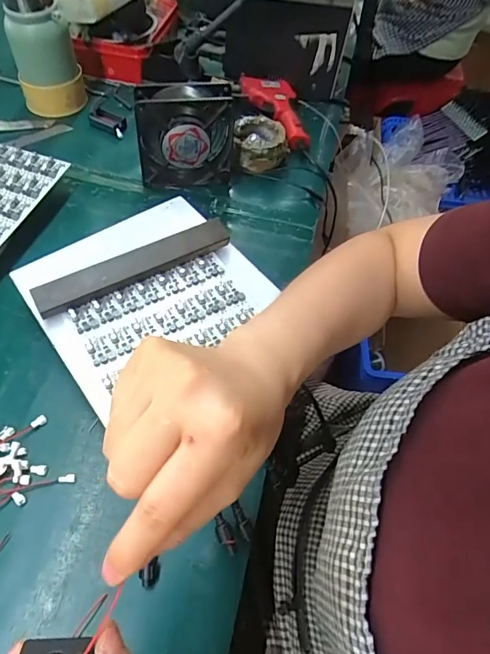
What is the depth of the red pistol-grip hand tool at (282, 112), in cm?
66.1
